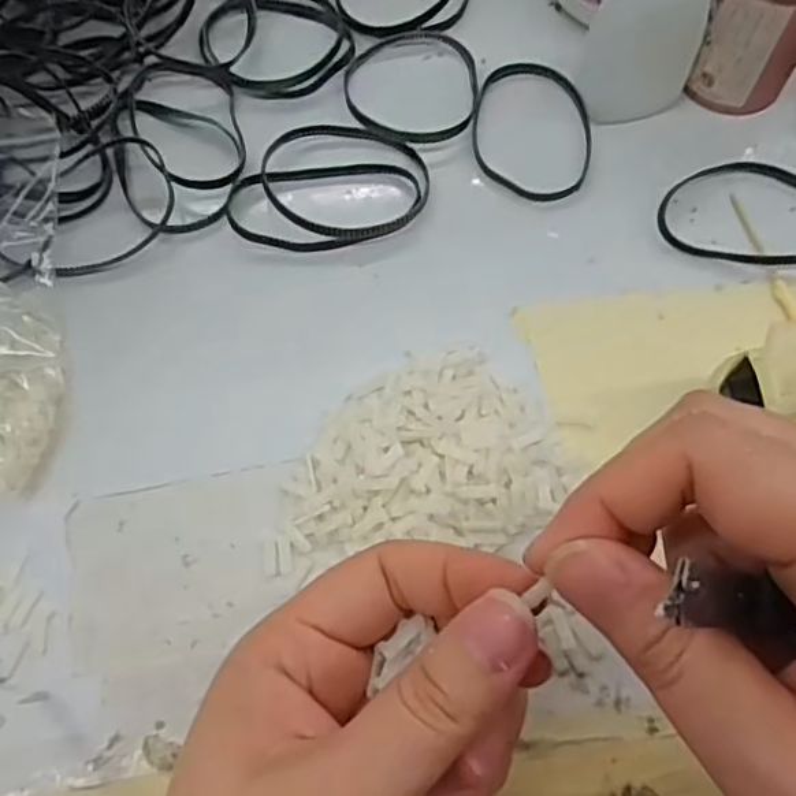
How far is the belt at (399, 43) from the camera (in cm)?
32.1
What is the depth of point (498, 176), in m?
0.31
